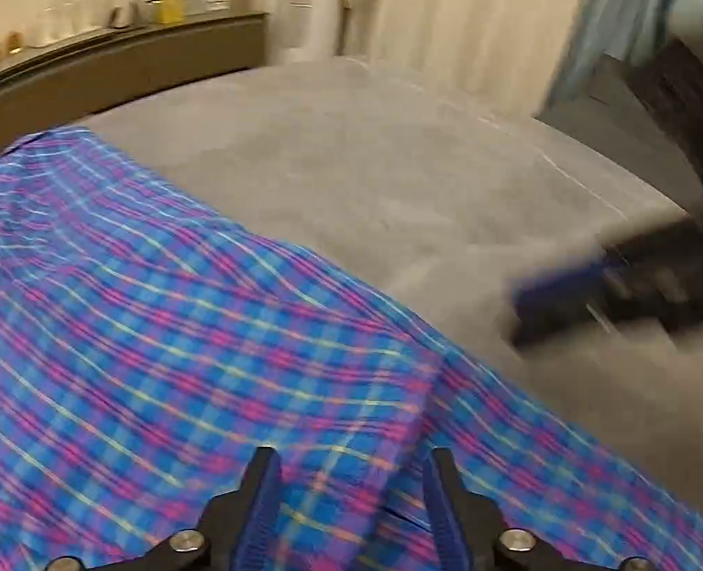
- The surface at (196, 31) vs the surface at (596, 514): is the first one nearer the camera?
= no
- How far apart, point to point, are the surface at (266, 458) and the surface at (26, 540)? Measure in inches. Leave out the unit.
= 3.8
- Straight-line distance, the surface at (391, 421) to the surface at (91, 308)? Measure in inches. Leave out the unit.
= 5.5
